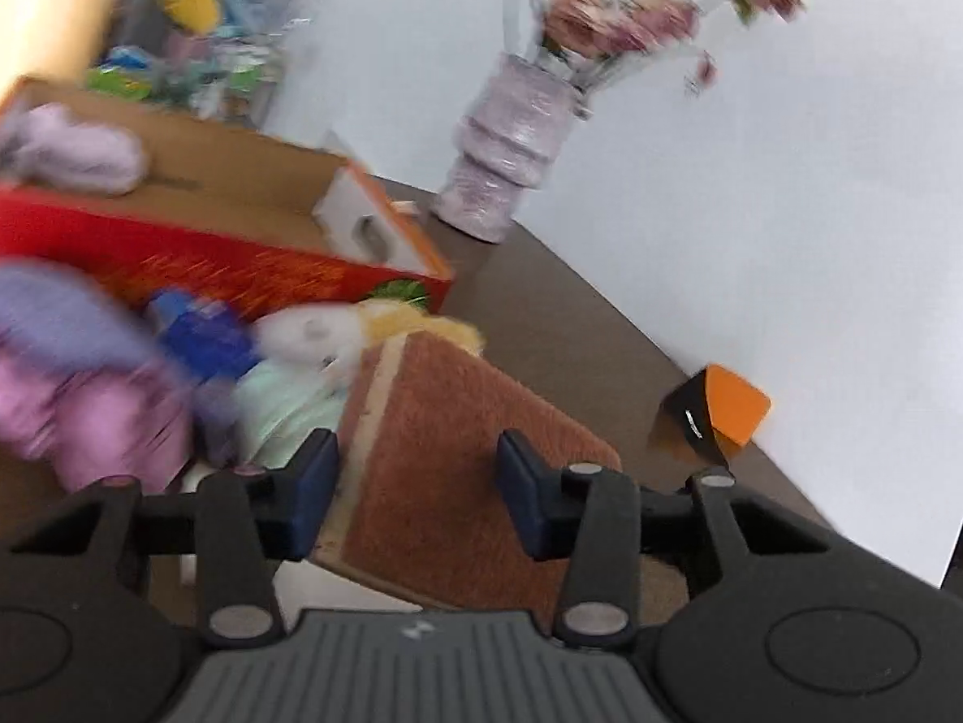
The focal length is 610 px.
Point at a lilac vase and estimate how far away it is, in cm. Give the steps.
Pixel: (512, 134)
Endpoints: (459, 122), (544, 177)
Size in pixels = √((544 − 459)² + (177 − 122)²) = 101 px
Actual size ≈ 13.3 cm
Depth = focal length × actual size / size in pixels = 610 × 13.3 / 101 = 80.3 cm
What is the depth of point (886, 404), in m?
0.528
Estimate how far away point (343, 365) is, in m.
0.310
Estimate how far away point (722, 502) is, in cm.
8.4
